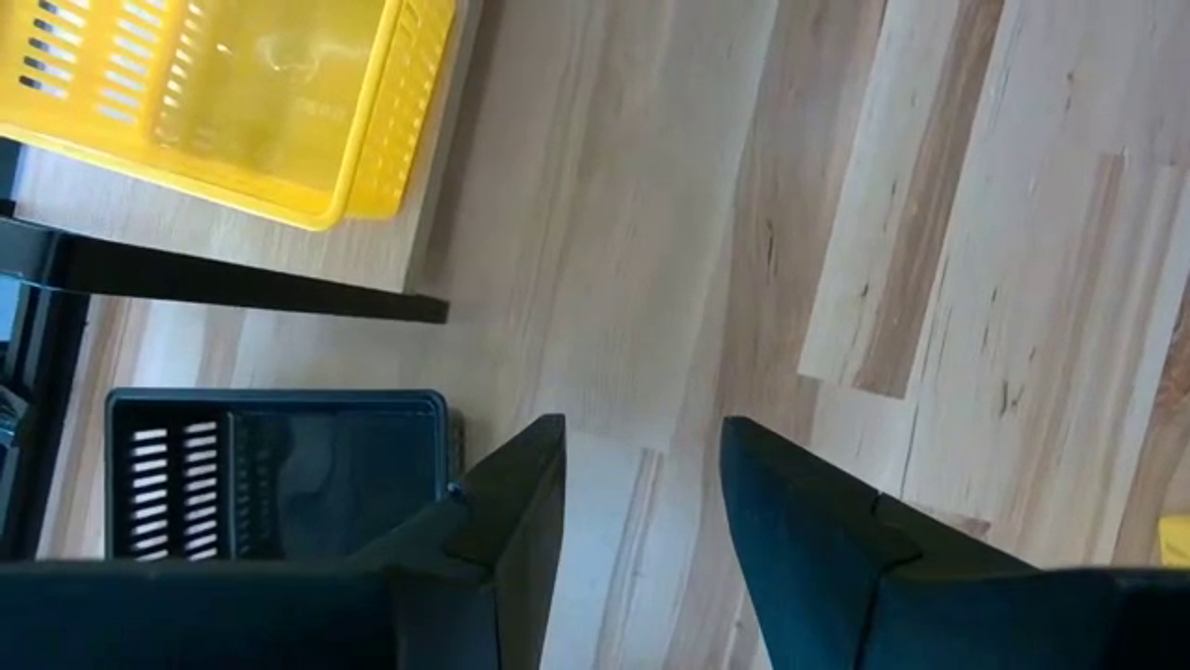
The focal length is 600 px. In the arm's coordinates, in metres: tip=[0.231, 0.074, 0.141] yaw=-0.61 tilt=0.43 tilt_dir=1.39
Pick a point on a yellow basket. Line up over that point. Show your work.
Yellow basket: at (246, 101)
Where the gripper would land: (692, 399)
Gap right in the image: about -0.189 m
Gap up in the image: about 0.131 m
Image right, in the arm's axes = (cos(yaw), sin(yaw)) = (cos(-0.61), sin(-0.61)) = (0.820, -0.573)
Image up, in the arm's axes = (-sin(yaw), cos(yaw)) = (0.573, 0.820)
Move = gap right * image right + gap up * image up = -0.189 * (0.820, -0.573) + 0.131 * (0.573, 0.820) = (-0.080, 0.216) m
New position = tip + move = (0.231, 0.074) + (-0.080, 0.216) = (0.151, 0.290) m
Length of the move = sqrt((-0.080)^2 + 0.216^2) = 0.230 m
Lined up to begin with (within 0.02 m)? 0.230 >= 0.02, so no
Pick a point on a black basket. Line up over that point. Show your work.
Black basket: at (257, 473)
Where the gripper would land: (692, 399)
Gap right in the image: about -0.217 m
Gap up in the image: about -0.038 m
Image right, in the arm's axes = (cos(yaw), sin(yaw)) = (cos(-0.61), sin(-0.61)) = (0.820, -0.573)
Image up, in the arm's axes = (-sin(yaw), cos(yaw)) = (0.573, 0.820)
Move = gap right * image right + gap up * image up = -0.217 * (0.820, -0.573) + (-0.038) * (0.573, 0.820) = (-0.200, 0.093) m
New position = tip + move = (0.231, 0.074) + (-0.200, 0.093) = (0.031, 0.167) m
Length of the move = sqrt((-0.200)^2 + 0.093^2) = 0.221 m
Lined up to begin with (within 0.02 m)? 0.221 >= 0.02, so no
